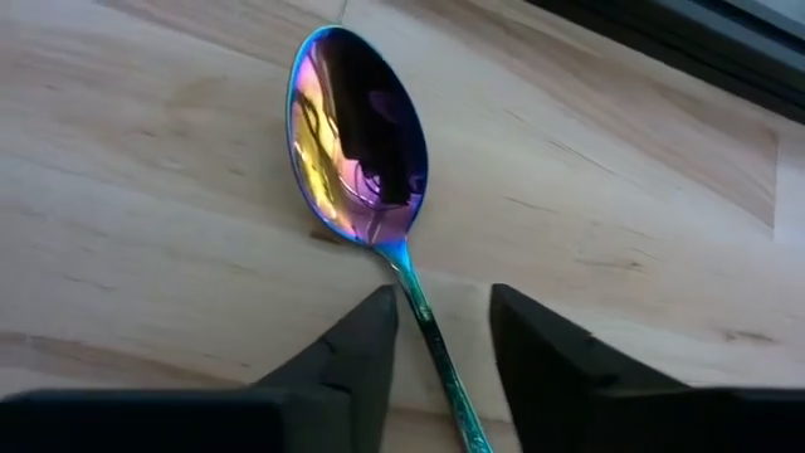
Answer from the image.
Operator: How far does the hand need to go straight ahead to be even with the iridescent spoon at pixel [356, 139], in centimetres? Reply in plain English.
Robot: The forward offset of the iridescent spoon at pixel [356, 139] from the gripper's fingertips along the gripper's axis is 0.6 centimetres.
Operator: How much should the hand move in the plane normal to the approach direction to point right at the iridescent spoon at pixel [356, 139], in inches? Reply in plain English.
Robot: To center the iridescent spoon at pixel [356, 139] on the tool axis, the gripper moves 0.9 inches to the left and 1.7 inches up.
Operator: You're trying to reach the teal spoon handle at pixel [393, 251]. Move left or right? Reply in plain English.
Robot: Relative to the end effector, the teal spoon handle at pixel [393, 251] falls on the left.
